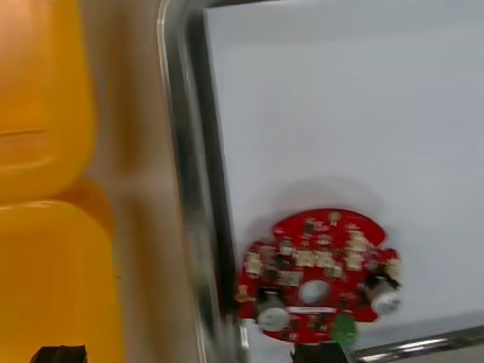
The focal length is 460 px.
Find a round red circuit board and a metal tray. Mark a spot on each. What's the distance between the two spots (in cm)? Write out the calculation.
Round red circuit board: at (316, 271), depth ≈ 25.4 cm
Metal tray: at (188, 132), depth ≈ 21.7 cm
Offset in the image plane ≈ 10.4 cm
Depth offset = 25.4 − 21.7 = 3.7 cm
Straight-line distance = √(offset in the image plane² + depth offset²) = √(10.4² + 3.7²) = 11.0 cm
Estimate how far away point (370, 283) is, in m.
0.256
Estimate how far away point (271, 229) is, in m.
0.257
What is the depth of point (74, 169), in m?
0.178
